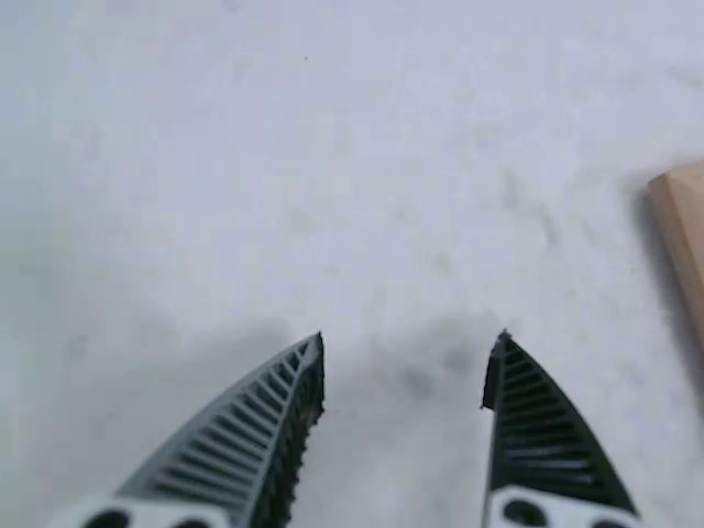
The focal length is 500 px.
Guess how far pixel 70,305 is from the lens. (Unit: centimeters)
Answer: Looks like 15.3 cm.
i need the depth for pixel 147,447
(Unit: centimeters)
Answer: Approximately 14.4 cm.
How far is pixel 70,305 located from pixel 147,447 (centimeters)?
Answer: They're about 4.9 cm apart.
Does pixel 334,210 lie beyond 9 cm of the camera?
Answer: Yes
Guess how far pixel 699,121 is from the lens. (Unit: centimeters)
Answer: That's 13.5 cm.
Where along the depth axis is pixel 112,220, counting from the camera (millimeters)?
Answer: Close to 154 mm.
